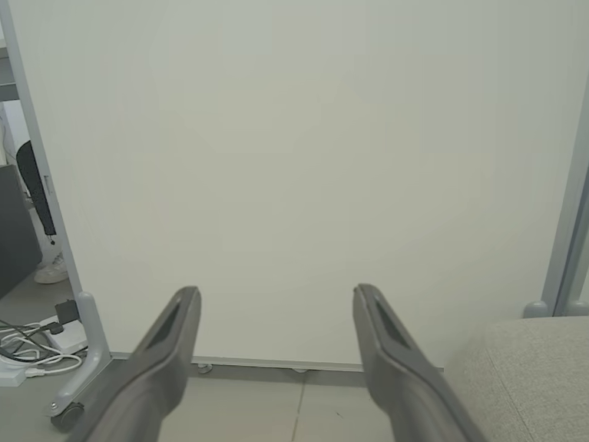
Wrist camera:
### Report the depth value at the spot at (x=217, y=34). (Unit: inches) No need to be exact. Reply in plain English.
From the lens, the spot at (x=217, y=34) is about 23 inches away.

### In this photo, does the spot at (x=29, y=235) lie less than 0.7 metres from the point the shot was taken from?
No.

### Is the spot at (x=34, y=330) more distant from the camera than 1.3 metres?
No.

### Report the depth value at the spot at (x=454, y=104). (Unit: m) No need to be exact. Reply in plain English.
In this image, the depth of the spot at (x=454, y=104) is roughly 0.61 metres.

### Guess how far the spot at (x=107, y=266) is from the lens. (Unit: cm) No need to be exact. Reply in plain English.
The range from the camera to the spot at (x=107, y=266) is 76 centimetres.

